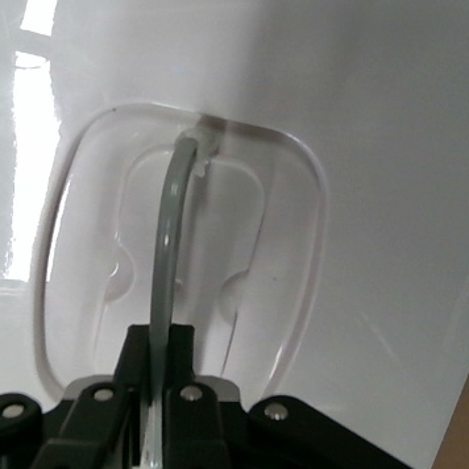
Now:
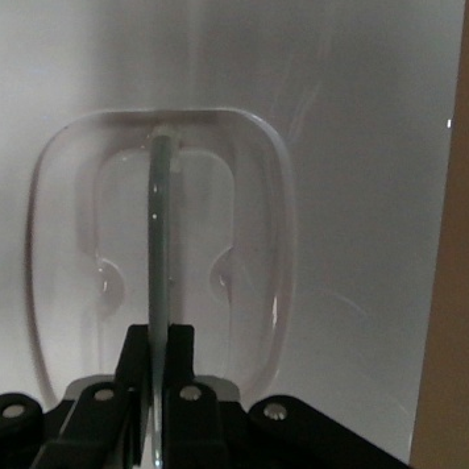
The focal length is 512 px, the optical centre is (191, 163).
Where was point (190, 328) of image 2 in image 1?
on the gripper
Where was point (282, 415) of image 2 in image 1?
on the gripper
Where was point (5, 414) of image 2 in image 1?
on the gripper
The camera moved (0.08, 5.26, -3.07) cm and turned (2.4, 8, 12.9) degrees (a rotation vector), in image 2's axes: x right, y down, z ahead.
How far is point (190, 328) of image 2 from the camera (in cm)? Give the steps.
In image 1: it moves with the camera, so can't triangulate
Depth ≈ 15.6 cm
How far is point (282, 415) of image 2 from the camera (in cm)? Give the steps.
In image 1: it moves with the camera, so can't triangulate
Depth ≈ 10.8 cm
